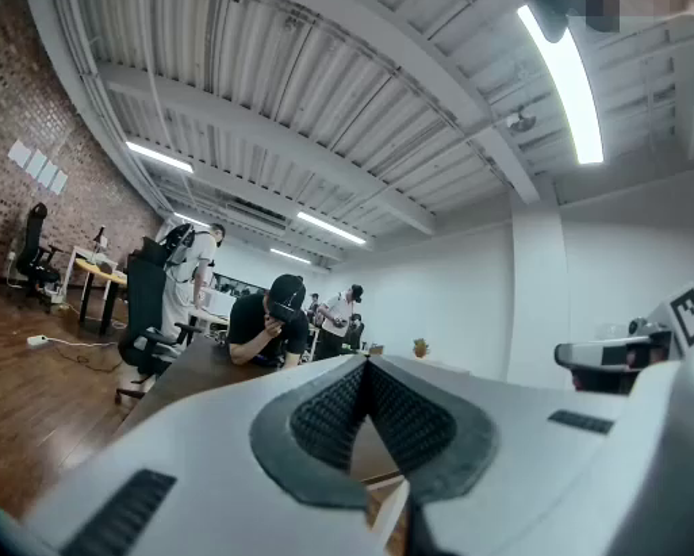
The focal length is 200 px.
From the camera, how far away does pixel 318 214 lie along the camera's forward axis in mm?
3836

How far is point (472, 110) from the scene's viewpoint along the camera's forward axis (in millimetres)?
990

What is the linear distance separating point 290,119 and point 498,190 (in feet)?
8.897

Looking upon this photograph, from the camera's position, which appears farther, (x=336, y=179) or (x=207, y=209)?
(x=207, y=209)

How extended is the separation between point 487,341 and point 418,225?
6.108 ft

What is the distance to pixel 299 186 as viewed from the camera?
3.161 meters

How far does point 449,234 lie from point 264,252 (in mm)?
4323

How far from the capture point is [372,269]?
432.1 centimetres

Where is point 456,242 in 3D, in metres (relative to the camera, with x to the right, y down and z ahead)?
(1.593, -0.490, 2.688)

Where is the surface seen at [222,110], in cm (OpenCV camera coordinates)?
(-140.7, -176.9, 161.1)

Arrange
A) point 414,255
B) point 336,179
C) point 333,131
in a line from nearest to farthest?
point 333,131 → point 336,179 → point 414,255

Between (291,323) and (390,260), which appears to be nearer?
(291,323)

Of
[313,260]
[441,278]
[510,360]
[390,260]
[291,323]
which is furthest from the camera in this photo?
[313,260]

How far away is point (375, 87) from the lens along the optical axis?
132.1 centimetres

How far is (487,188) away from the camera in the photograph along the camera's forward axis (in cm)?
211.0

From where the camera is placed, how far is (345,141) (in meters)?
2.039

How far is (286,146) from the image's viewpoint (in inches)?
77.60

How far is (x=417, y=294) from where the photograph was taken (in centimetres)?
317.8

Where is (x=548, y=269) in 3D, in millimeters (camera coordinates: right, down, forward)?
(1923, -21, 1441)

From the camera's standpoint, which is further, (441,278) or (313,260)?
(313,260)

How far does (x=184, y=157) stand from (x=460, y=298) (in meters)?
5.043

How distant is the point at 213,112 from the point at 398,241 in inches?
136.75

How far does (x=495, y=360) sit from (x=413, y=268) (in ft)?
6.195
